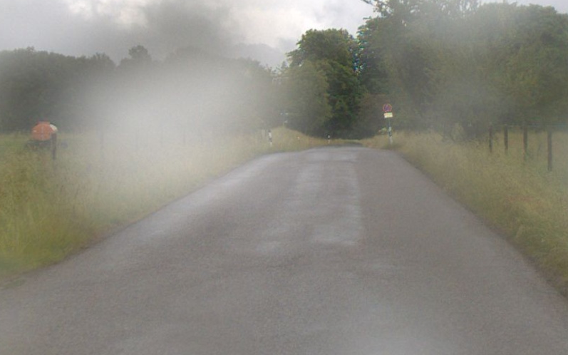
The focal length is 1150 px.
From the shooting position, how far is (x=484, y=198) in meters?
20.4

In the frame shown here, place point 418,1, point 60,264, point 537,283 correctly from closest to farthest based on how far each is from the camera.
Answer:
point 537,283 < point 60,264 < point 418,1

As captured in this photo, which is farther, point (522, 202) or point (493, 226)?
point (493, 226)

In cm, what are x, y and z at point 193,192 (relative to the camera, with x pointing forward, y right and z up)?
(2338, -180, -26)

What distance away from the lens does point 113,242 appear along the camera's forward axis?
1451 cm

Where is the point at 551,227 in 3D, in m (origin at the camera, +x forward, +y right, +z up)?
(13.51, 3.17, -0.57)

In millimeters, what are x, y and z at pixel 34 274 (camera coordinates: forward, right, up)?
(11941, -2499, -920)

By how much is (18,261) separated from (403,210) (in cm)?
724

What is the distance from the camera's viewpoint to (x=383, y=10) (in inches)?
2182

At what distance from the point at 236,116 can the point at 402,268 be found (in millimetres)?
48108

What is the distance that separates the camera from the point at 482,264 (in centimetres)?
1160

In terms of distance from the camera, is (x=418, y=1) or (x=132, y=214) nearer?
(x=132, y=214)

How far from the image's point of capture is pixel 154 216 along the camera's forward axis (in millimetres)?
18222

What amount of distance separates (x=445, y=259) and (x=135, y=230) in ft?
16.8

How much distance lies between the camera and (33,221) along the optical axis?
13.3 metres

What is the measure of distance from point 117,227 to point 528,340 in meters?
9.38

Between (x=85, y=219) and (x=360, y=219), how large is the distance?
12.4 ft

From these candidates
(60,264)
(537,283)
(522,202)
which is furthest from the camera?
(522,202)

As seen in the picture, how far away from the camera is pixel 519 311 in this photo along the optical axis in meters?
8.98

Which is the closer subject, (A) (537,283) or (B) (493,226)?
(A) (537,283)

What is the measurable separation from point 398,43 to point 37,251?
141 feet

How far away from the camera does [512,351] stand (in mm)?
7467

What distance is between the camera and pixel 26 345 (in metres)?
8.15
